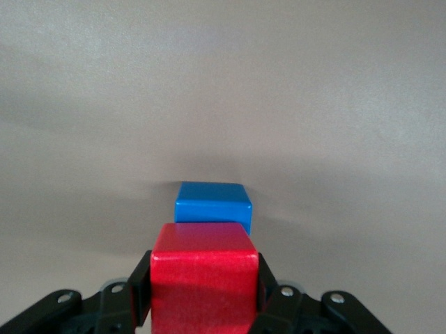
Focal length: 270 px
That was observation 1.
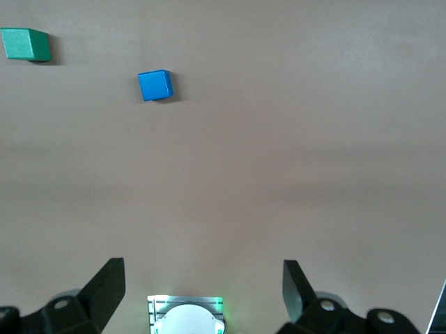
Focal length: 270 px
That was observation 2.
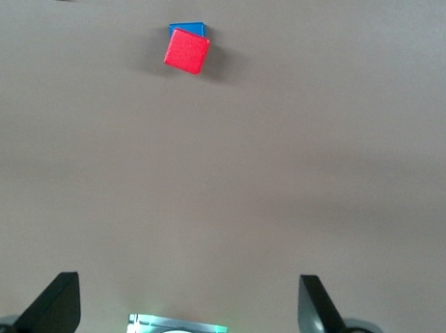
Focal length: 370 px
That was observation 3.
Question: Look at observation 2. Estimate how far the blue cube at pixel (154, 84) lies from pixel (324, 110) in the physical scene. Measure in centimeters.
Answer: 34.4

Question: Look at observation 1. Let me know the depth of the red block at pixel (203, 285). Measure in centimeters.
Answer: 12.8

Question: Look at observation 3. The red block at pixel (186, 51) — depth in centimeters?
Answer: 48.8

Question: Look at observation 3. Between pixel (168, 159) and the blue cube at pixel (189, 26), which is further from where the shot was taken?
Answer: pixel (168, 159)

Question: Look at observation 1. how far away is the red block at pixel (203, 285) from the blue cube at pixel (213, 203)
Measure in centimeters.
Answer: 5.6

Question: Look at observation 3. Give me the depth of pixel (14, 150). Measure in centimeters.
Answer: 63.6

